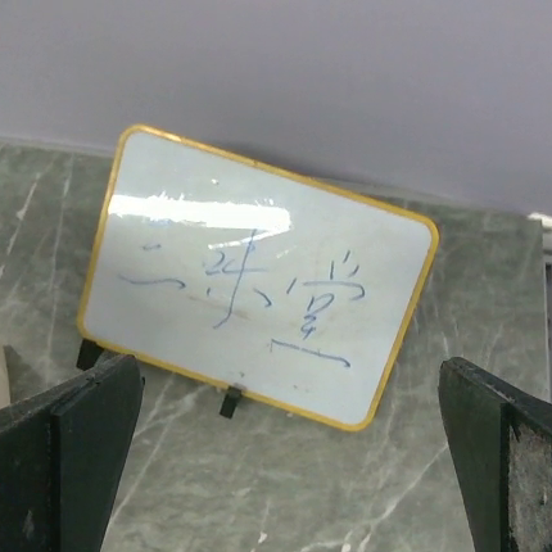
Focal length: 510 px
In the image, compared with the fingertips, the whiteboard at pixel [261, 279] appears higher.
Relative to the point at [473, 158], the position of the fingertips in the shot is lower.
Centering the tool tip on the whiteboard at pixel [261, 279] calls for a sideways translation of 4.1 cm to the left.
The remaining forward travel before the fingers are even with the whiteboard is 23.0 cm.
